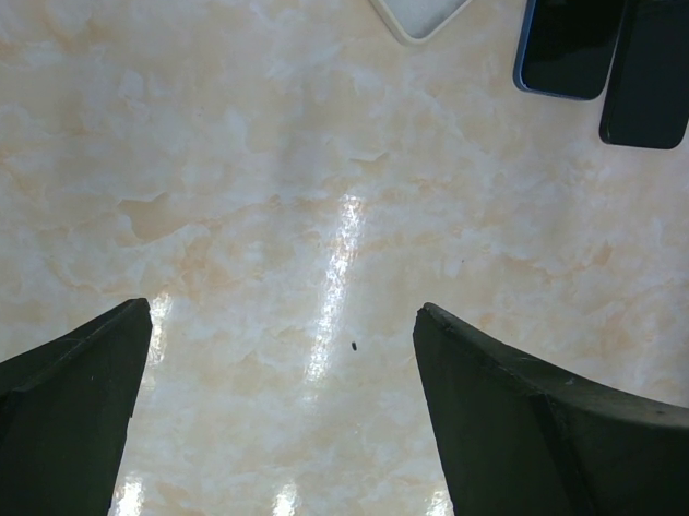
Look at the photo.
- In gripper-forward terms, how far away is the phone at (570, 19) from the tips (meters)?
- 0.248m
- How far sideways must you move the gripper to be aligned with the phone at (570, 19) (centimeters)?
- right: 20.0cm
